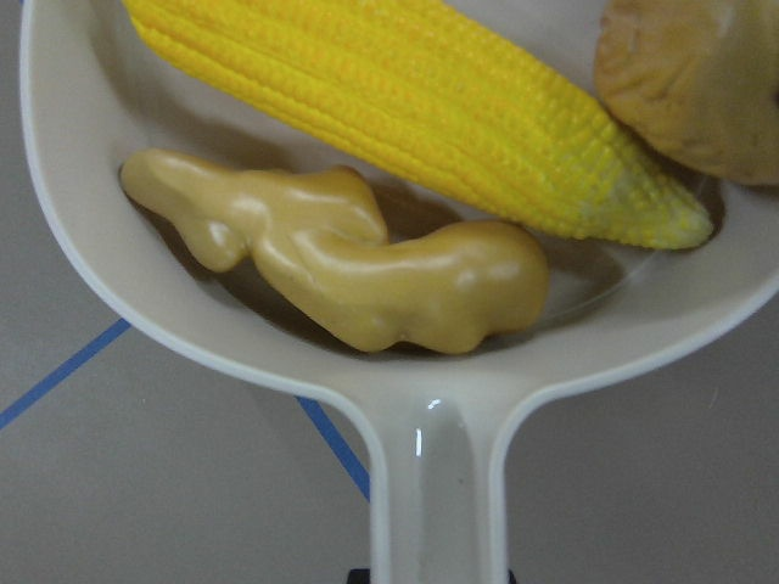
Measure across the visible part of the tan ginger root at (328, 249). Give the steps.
True size ≈ 13.4 cm
Edge pixels: (121, 178), (533, 320)
Size in pixels = √((533 - 121)² + (320 - 178)²) = 436 px
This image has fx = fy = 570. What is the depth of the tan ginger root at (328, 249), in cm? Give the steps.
Depth = focal length · true size / size in pixels = 570 · 13.4 / 436 = 17.5 cm
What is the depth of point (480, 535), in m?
0.13
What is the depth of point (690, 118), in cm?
14.4
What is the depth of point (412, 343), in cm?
17.5
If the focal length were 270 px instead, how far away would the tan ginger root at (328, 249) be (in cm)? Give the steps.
Depth = focal length · true size / size in pixels = 270 · 13.4 / 436 = 8.3 cm
